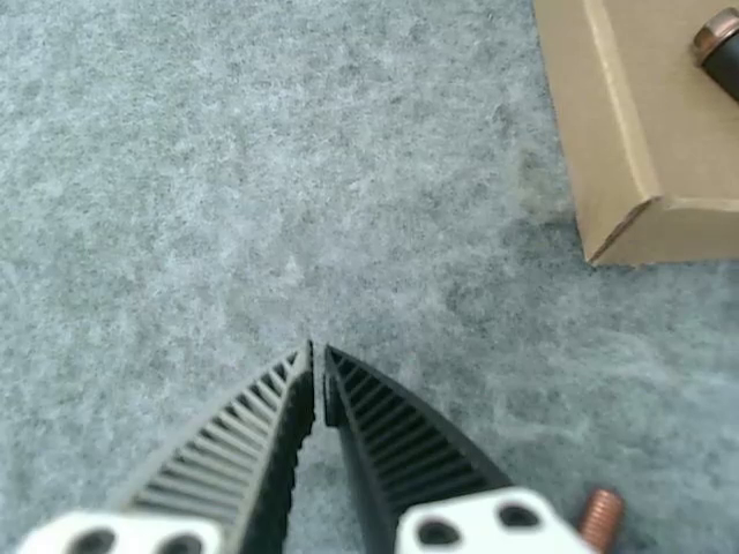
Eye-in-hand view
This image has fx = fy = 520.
Going straight from the surface at <161, 159> to the cardboard box at pixel <629, 149> covers 15.6 centimeters.
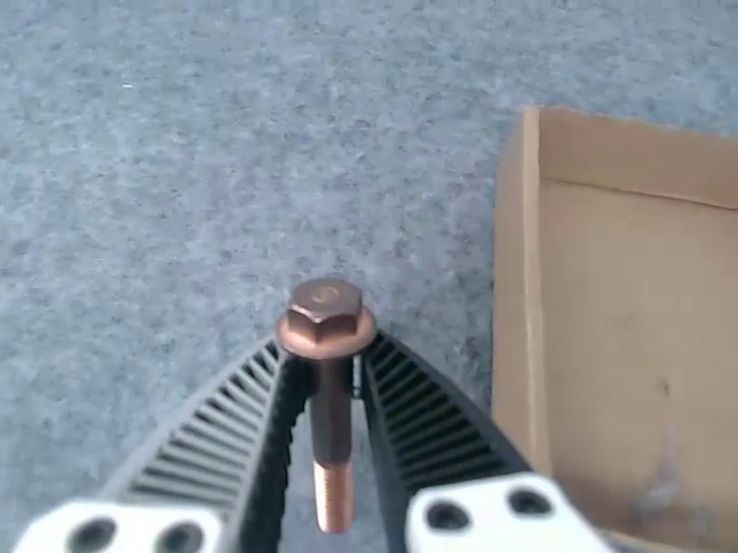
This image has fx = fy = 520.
Going straight from the copper bolt at pixel <329, 317> to the surface at <157, 313> covers 11.5 centimeters.
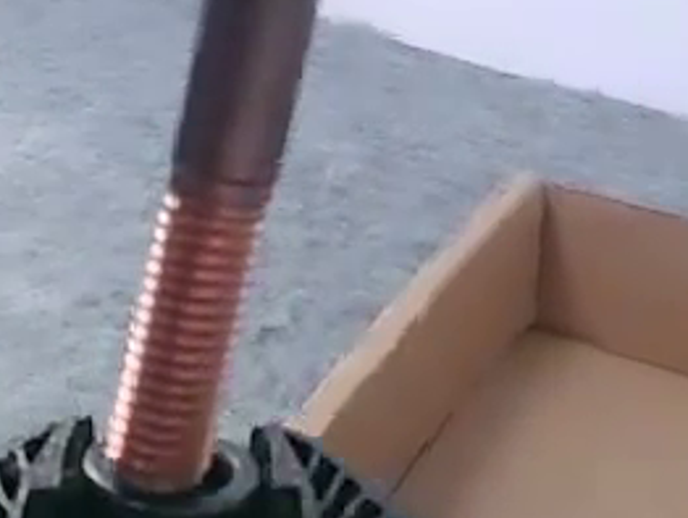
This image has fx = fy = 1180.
Going straight from the surface at <203, 508> to the surface at <53, 185> covers 24.6 centimeters.
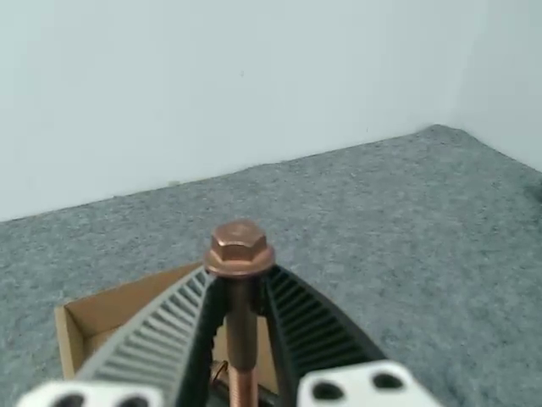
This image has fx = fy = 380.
Going straight from the surface at <40, 150> to the bolt at pixel <240, 248> covers 33.2 centimeters.
